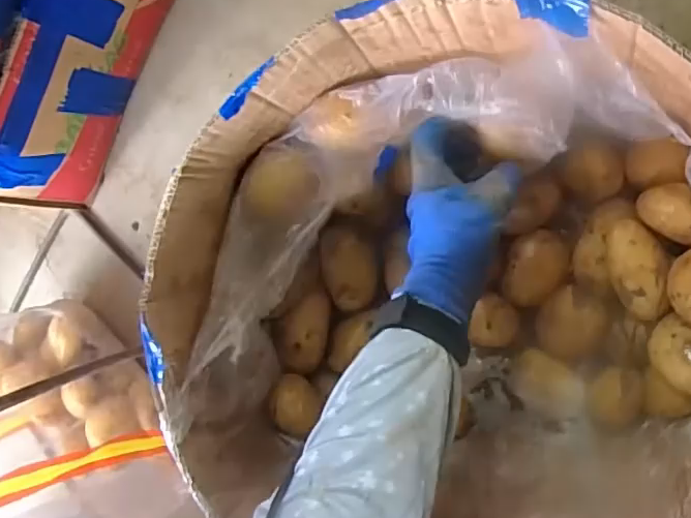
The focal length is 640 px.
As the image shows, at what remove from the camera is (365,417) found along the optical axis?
36.0 cm

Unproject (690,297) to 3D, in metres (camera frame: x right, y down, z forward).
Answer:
(0.255, 0.025, 0.425)

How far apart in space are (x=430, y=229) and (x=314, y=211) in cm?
10.7

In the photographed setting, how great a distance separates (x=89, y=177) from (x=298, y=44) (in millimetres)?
439

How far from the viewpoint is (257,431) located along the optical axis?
0.554 m

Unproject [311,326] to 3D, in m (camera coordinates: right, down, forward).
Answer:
(-0.034, 0.064, 0.627)

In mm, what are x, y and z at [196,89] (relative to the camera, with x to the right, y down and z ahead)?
(-189, -198, 729)

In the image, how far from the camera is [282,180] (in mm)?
522

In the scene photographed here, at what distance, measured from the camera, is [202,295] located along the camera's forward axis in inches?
20.39

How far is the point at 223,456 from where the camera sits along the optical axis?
496mm

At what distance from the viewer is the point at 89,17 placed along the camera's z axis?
58.4 centimetres

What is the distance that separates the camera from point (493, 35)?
43.1 centimetres

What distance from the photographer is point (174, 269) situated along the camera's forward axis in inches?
19.24

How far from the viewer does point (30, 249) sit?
0.831m
